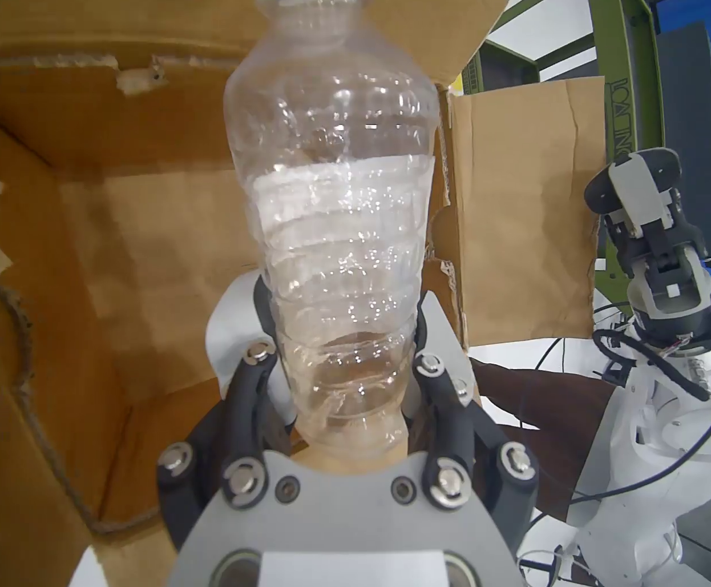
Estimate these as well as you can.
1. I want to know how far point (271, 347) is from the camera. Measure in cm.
around 9.4 centimeters
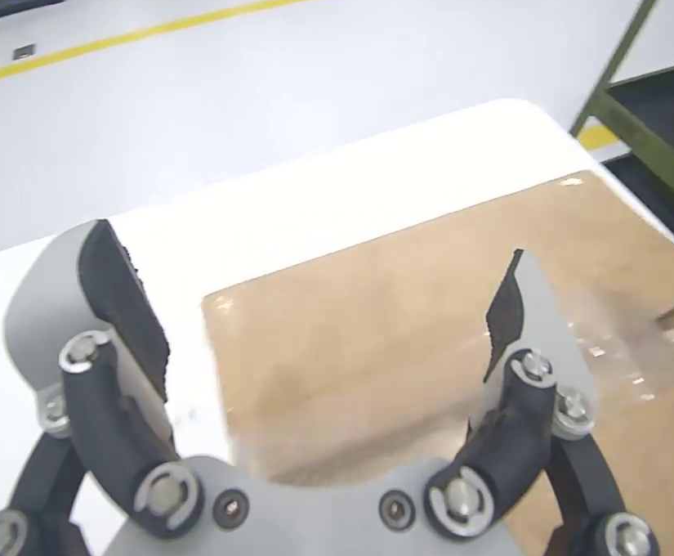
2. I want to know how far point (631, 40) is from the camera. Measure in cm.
around 72.1 centimeters
